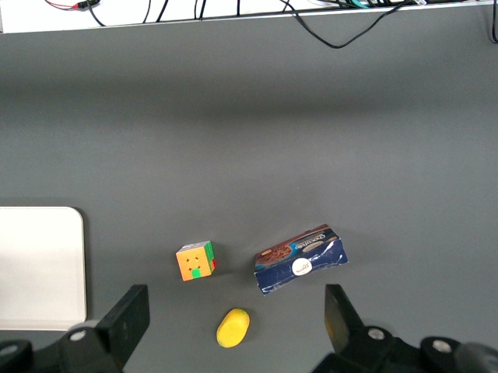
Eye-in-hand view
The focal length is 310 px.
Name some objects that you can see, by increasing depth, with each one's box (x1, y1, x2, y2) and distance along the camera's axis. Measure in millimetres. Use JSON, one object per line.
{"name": "blue cookie box", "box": [254, 236, 348, 295], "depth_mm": 509}
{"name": "colorful puzzle cube", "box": [176, 241, 216, 281], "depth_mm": 558}

